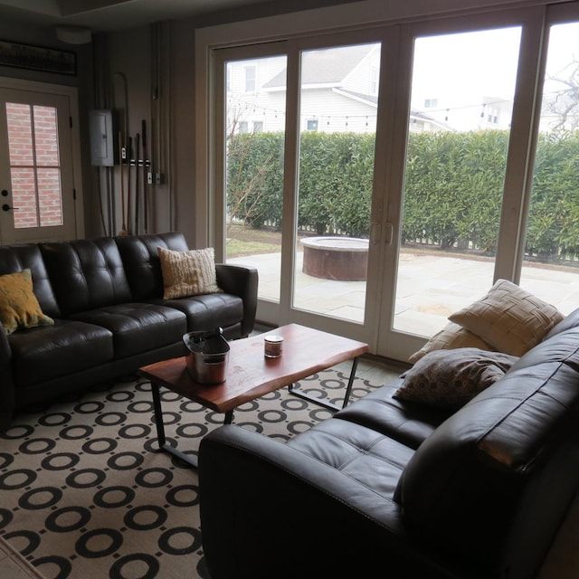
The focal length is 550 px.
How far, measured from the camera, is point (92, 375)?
9.98ft

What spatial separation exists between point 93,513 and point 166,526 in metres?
0.30

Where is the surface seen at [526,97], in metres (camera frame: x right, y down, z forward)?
(1.37, -1.12, 3.17)

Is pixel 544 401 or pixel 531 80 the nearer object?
pixel 544 401

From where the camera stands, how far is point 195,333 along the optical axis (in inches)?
101

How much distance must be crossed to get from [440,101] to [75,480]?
302cm

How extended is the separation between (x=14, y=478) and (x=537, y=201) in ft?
10.2

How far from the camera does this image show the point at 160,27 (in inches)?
193

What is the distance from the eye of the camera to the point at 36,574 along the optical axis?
70.9 inches

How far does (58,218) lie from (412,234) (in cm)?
375

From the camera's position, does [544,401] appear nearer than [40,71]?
Yes

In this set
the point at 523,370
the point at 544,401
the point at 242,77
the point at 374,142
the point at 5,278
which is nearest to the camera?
the point at 544,401

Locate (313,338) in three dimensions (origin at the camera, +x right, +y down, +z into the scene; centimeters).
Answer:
(13, 28, 305)

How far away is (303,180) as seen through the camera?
167 inches

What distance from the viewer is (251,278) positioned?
403 cm

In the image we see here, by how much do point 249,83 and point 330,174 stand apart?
1.12 meters

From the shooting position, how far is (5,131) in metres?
5.13

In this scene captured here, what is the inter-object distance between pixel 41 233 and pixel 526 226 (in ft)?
14.7

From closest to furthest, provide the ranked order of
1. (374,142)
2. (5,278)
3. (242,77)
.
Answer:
(5,278), (374,142), (242,77)

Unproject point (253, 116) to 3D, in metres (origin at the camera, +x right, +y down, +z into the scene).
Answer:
(-0.29, -1.43, 4.50)

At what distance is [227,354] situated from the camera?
7.84ft

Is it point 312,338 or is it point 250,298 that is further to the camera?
point 250,298

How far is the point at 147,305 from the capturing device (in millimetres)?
3568
